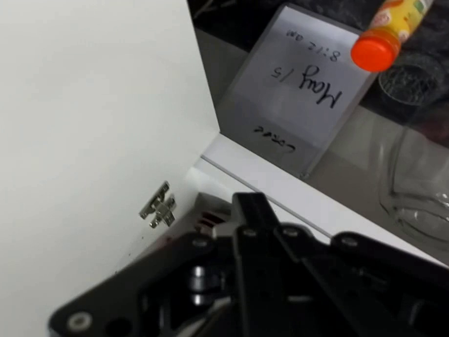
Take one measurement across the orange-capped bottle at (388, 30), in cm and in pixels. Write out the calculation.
Actual span ≈ 6.1 cm
Opposite edges: (373, 20), (404, 41)
Span in pixels = √((404 − 373)² + (41 − 20)²) = 37 px
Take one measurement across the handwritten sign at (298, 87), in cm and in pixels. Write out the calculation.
Actual span ≈ 28.9 cm
Opposite edges: (249, 55), (347, 119)
Span in pixels = √((347 − 249)² + (119 − 55)²) = 117 px
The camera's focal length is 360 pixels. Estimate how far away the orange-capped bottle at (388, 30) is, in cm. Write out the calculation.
Distance from the camera = focal length × actual span / span in pixels = 360 × 6.1 / 37 = 59.4 cm
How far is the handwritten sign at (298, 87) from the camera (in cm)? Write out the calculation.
Distance from the camera = focal length × actual span / span in pixels = 360 × 28.9 / 117 = 88.9 cm
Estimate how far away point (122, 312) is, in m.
0.09
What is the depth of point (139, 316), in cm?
9.1
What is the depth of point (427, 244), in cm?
66.3
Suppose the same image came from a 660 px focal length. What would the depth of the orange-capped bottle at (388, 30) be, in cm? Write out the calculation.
Distance from the camera = focal length × actual span / span in pixels = 660 × 6.1 / 37 = 108.8 cm
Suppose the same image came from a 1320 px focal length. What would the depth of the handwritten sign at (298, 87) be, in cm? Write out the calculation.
Distance from the camera = focal length × actual span / span in pixels = 1320 × 28.9 / 117 = 326.1 cm
